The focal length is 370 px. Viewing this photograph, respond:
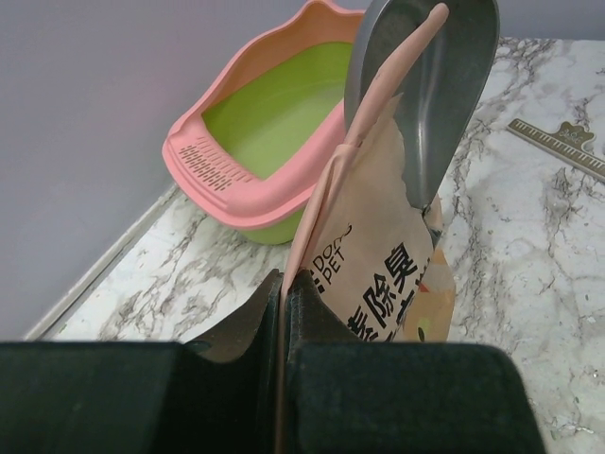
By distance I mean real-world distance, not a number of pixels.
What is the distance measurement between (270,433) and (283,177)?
0.34 metres

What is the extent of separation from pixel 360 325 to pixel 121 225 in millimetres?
507

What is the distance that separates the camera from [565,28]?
2.018 ft

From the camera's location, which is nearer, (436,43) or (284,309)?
(284,309)

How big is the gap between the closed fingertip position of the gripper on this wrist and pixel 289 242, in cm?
33.4

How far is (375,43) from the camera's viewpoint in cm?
18.8

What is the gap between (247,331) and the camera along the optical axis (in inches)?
3.28

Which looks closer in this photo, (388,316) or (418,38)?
(418,38)

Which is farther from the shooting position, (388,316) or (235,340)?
(388,316)

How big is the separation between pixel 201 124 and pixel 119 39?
14.7 cm

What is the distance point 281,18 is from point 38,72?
0.47 metres

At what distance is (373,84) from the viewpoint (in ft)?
0.53

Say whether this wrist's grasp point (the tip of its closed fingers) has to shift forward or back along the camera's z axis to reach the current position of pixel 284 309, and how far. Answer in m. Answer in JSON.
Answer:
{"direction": "back", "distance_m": 0.048}

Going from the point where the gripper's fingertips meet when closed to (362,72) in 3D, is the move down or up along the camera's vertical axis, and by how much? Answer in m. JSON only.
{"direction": "up", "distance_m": 0.098}

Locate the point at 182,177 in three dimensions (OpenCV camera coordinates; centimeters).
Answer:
(-15.8, -7.0, 47.6)

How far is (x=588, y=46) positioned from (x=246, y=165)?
1.867ft

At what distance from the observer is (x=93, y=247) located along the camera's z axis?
541 mm

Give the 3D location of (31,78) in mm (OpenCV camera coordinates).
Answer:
(-313, -175, 419)

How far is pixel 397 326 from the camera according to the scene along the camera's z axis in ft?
0.65

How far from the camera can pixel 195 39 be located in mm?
582

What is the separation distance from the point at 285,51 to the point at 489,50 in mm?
454

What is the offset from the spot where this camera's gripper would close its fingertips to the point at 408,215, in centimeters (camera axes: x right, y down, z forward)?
(6.5, -2.8, 6.0)

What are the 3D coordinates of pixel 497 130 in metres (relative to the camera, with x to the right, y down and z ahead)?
(0.269, -0.143, 0.515)

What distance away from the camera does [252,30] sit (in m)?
0.68

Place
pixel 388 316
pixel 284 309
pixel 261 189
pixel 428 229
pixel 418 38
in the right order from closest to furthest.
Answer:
pixel 284 309 < pixel 418 38 < pixel 388 316 < pixel 428 229 < pixel 261 189

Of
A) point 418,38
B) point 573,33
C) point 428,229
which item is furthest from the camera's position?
point 573,33

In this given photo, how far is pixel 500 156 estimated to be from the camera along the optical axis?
0.48 m
